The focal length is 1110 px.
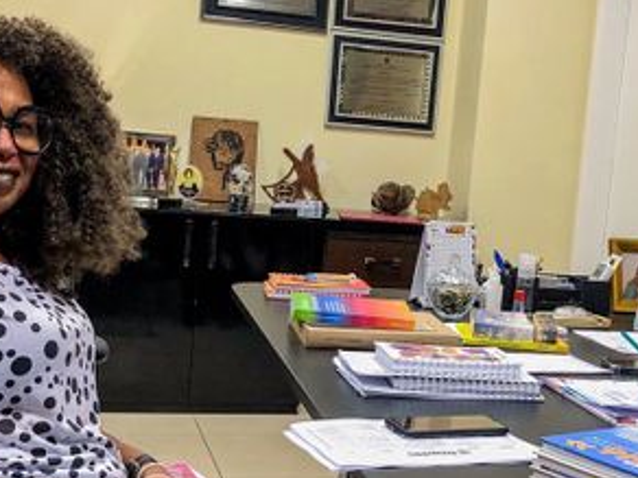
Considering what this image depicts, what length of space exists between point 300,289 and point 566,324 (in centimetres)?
58

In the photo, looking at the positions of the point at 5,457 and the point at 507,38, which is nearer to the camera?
the point at 5,457

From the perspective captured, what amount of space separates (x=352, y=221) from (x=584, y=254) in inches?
41.0

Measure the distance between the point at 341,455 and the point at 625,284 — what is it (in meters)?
1.34

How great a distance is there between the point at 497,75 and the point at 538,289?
2.19 m

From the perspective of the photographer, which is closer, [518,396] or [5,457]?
[5,457]

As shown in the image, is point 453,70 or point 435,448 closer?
point 435,448

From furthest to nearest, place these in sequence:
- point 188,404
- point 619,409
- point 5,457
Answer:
point 188,404 > point 619,409 > point 5,457

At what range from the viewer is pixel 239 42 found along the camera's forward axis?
4.58 meters

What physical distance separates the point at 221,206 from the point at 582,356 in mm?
2461

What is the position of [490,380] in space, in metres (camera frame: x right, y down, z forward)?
(0.27, 0.22, 1.71)

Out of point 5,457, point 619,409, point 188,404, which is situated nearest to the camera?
point 5,457

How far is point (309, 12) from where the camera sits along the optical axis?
4.60 meters

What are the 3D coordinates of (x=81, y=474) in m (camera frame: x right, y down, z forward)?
(-0.28, 0.28, 1.37)

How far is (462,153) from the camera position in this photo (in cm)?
463

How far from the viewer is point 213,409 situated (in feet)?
13.8

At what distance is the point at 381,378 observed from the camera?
1734 millimetres

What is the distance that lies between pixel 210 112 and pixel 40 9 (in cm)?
76

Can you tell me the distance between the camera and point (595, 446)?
111 cm

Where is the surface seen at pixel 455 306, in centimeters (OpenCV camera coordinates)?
(28, 14, 228)

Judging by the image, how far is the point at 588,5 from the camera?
14.8 feet

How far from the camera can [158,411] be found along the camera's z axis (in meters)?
4.16

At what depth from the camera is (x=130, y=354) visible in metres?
4.14
